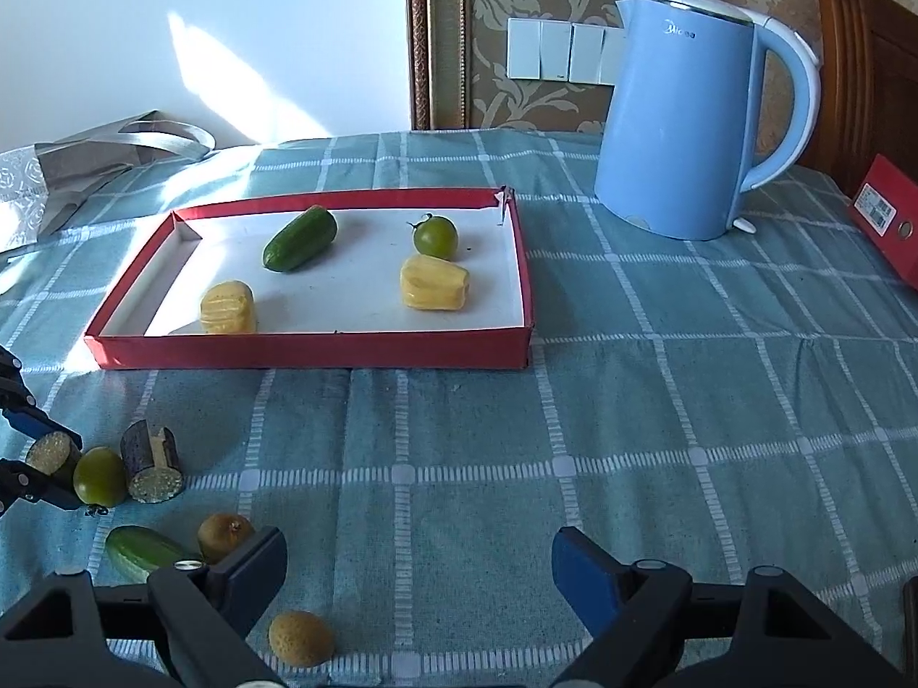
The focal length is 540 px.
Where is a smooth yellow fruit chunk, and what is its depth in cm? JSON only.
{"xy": [431, 282], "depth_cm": 36.9}
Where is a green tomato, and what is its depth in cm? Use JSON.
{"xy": [434, 236], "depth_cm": 40.5}
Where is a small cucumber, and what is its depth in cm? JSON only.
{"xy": [310, 233], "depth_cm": 41.3}
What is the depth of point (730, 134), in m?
0.380
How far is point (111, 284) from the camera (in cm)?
43.6
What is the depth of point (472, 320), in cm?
37.5
